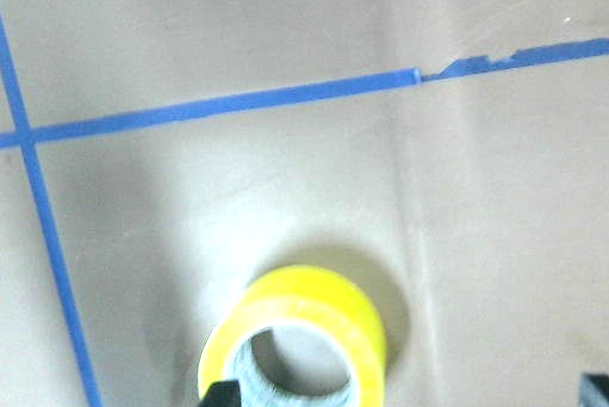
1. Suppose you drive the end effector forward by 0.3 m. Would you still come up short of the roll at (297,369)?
No.
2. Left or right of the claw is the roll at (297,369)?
Left.
